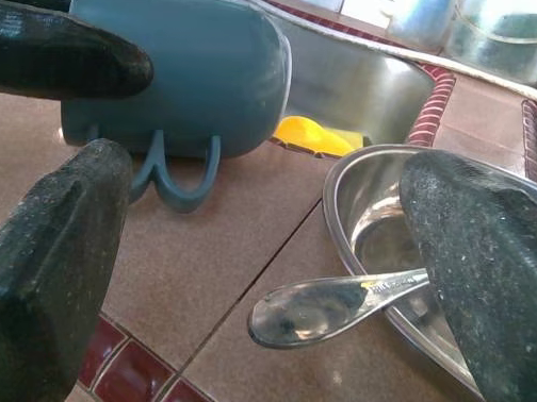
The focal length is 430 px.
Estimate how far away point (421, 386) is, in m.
0.13
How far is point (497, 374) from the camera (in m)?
0.07
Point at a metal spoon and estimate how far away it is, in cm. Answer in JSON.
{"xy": [327, 304], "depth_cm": 10.8}
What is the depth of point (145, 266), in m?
0.15
